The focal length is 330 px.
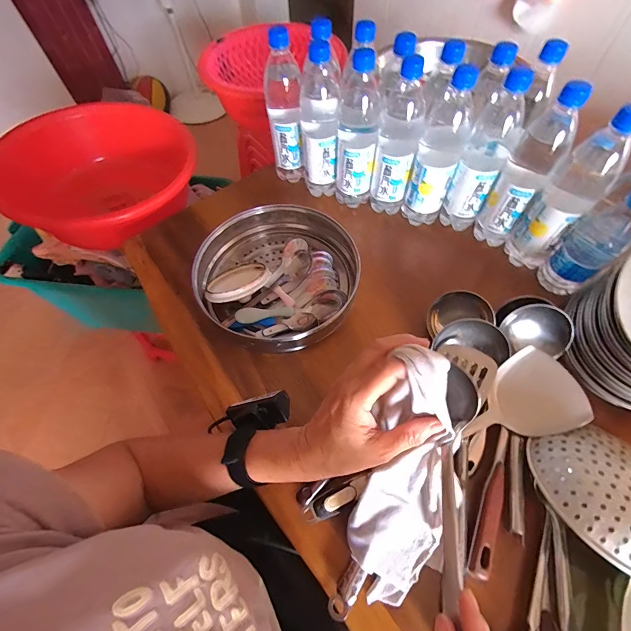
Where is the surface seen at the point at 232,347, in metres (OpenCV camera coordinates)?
(-0.121, 0.046, 0.481)

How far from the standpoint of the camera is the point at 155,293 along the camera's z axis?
56.1 cm

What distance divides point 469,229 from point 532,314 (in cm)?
20.6

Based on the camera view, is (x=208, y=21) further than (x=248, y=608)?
Yes

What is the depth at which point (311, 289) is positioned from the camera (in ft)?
1.720

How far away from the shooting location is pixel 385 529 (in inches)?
13.27

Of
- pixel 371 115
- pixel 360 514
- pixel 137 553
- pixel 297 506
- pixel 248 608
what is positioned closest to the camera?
pixel 137 553

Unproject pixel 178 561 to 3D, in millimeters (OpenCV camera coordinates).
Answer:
(-96, 172, 231)

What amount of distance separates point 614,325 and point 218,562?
51.3 centimetres

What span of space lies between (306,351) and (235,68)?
2.644 feet

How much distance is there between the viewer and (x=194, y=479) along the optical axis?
0.336 meters

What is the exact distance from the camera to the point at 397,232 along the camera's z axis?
2.058ft

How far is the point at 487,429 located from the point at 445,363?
0.205 m

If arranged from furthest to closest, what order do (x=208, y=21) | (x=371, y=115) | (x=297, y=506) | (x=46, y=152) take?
(x=208, y=21) → (x=46, y=152) → (x=371, y=115) → (x=297, y=506)

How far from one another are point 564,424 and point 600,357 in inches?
4.73

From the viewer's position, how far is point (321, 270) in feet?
1.714

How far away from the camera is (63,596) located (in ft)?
0.574

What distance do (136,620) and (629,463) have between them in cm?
46.2

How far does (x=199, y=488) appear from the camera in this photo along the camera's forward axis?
0.340m

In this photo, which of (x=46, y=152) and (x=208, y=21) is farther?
(x=208, y=21)

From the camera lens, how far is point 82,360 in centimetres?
134.3

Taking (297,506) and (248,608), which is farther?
(297,506)

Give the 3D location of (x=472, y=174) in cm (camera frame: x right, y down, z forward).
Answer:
(23.9, -21.4, 50.4)
